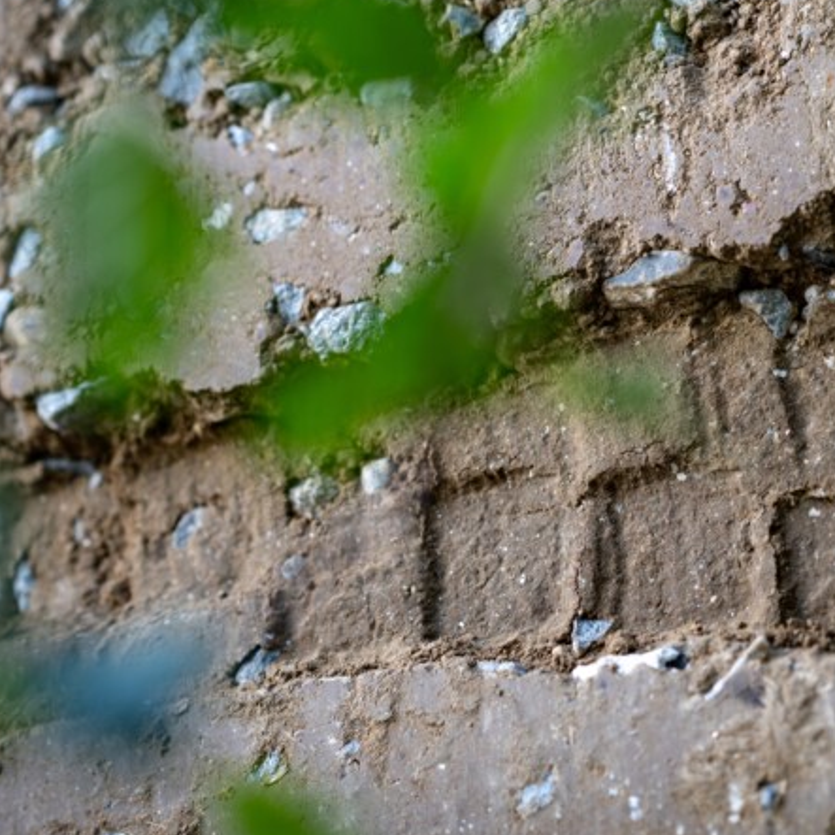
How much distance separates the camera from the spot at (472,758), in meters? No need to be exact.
0.44

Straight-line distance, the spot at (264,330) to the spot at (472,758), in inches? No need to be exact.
4

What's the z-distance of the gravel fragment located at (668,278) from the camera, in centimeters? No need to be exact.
45

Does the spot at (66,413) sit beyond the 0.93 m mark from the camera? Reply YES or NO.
NO.

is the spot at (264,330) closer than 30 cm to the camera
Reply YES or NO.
NO.

